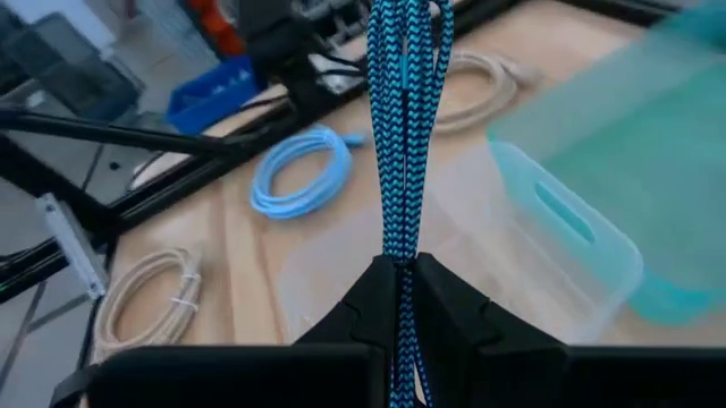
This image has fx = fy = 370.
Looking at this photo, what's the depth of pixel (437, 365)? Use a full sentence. In camera coordinates, pixel (437, 365) has a depth of 7.7 cm.
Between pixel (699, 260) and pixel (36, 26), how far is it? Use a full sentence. The segment joining pixel (36, 26) and pixel (699, 260) has a length of 389.9 cm.
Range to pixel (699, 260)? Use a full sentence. The camera sees pixel (699, 260) at a depth of 24.1 cm.
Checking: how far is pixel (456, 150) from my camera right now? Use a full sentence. Pixel (456, 150) appears at a camera distance of 39.5 cm.
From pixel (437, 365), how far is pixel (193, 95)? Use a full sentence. The real-world distance between pixel (437, 365) and pixel (193, 95) is approximately 257.3 cm.
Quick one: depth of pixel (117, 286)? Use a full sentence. Judging by eye, pixel (117, 286) is 44.6 cm from the camera.
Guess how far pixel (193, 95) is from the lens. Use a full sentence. The z-distance from the camera to pixel (193, 95) is 228.9 cm.
